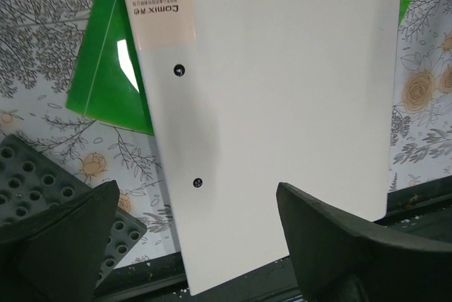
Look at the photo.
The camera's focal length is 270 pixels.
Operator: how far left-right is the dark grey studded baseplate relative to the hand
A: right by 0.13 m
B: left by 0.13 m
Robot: B
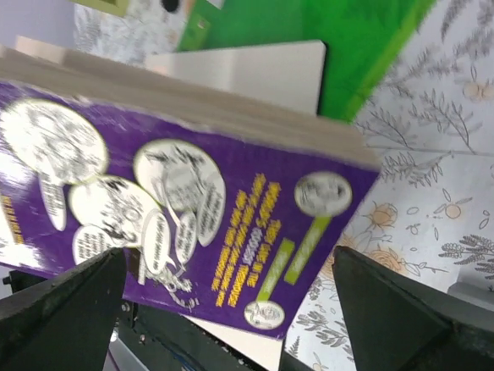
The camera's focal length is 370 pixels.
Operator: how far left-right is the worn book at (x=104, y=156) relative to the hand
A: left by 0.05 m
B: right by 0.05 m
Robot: A
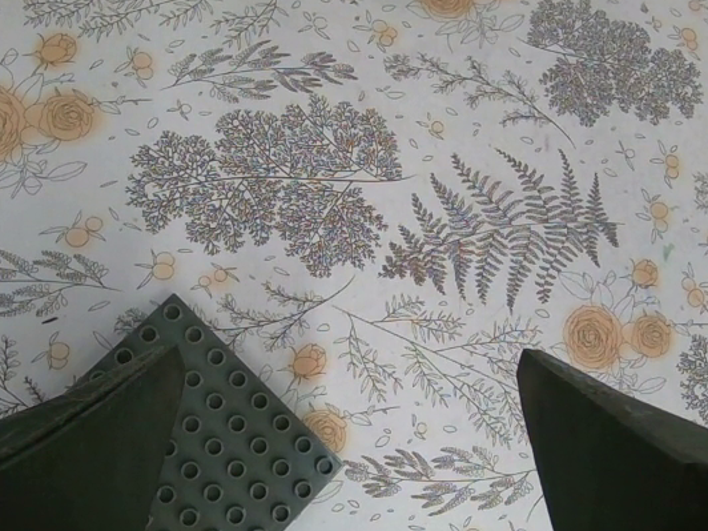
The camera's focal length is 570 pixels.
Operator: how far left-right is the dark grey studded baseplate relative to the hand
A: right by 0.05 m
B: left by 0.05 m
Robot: B
